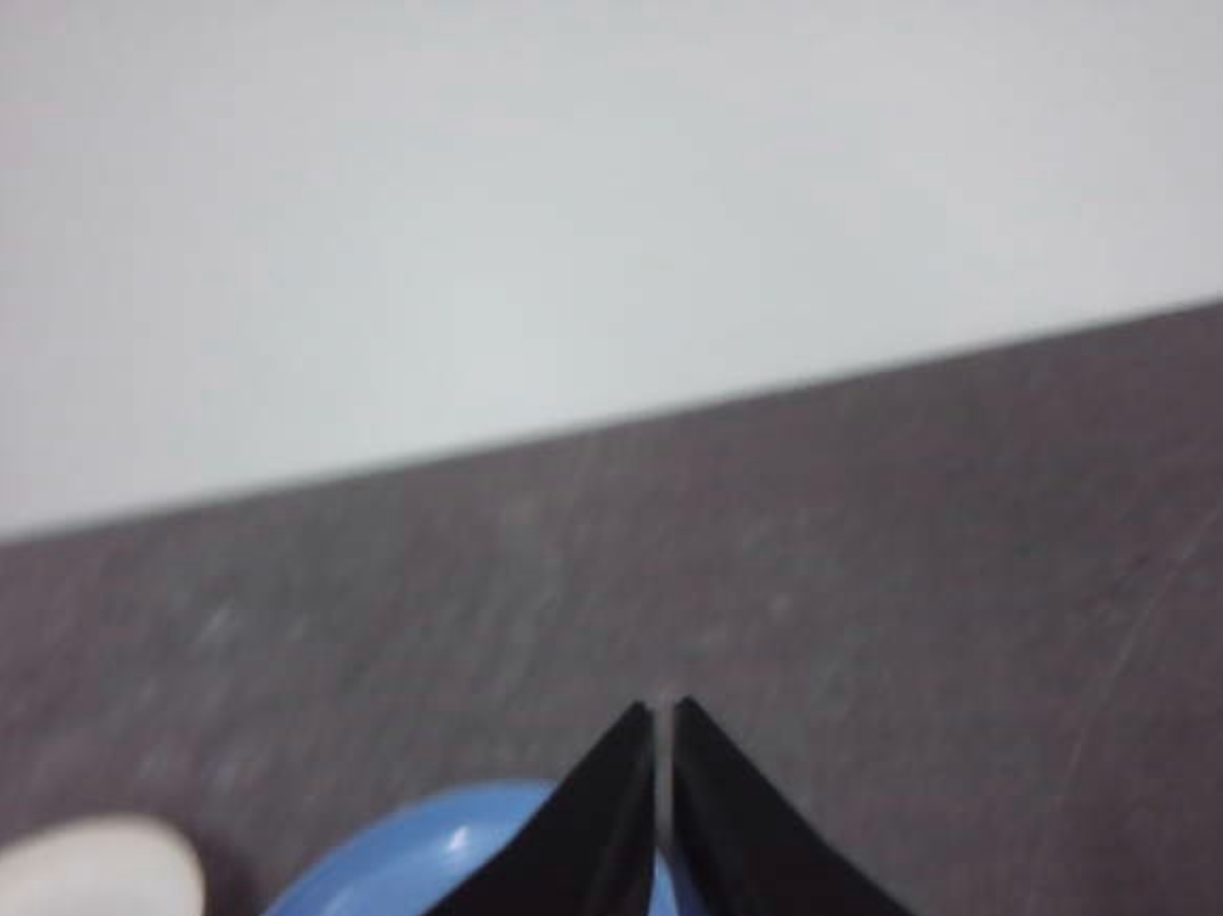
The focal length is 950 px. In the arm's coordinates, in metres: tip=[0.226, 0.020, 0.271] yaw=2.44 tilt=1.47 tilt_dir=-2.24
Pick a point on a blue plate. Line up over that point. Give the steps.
Blue plate: pixel (356, 900)
Going straight down, the gripper lands: below the image
Gap right in the image ≈ -0.208 m
Gap up in the image ≈ 0.200 m
Image right, in the arm's axes = (cos(yaw), sin(yaw)) = (cos(2.44), sin(2.44)) = (-0.764, 0.645)
Image up, in the arm's axes = (-sin(yaw), cos(yaw)) = (-0.645, -0.764)
Move = gap right * image right + gap up * image up = -0.208 * (-0.764, 0.645) + 0.200 * (-0.645, -0.764) = (0.030, -0.287) m
Target = tip + move = (0.226, 0.020) + (0.030, -0.287) = (0.256, -0.267) m
Distance to move = sqrt(0.030^2 + (-0.287)^2) = 0.289 m
Lined up to begin with (within 0.02 m)? 0.289 >= 0.02, so no
